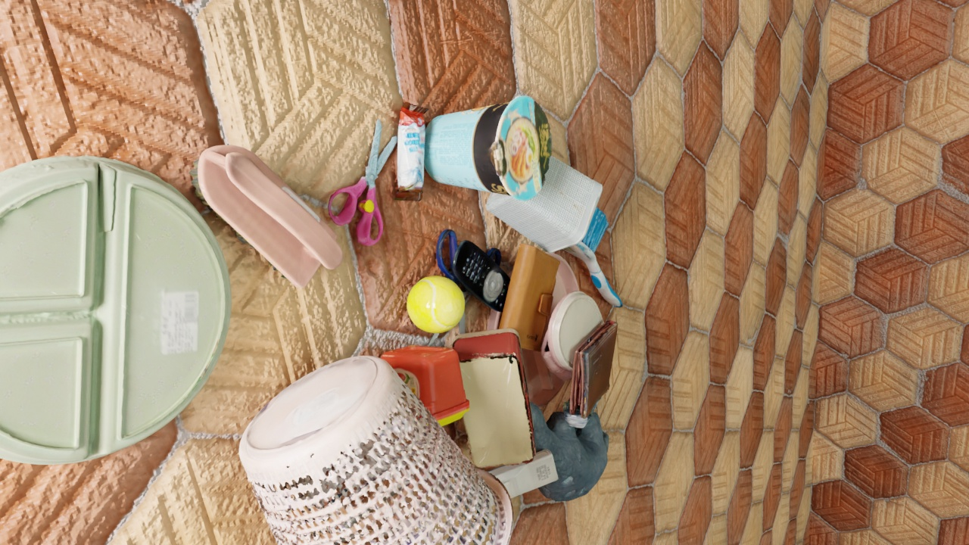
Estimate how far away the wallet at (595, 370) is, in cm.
97.2
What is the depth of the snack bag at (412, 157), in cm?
75.5
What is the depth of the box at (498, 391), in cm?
85.8
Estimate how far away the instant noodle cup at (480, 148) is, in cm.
77.7
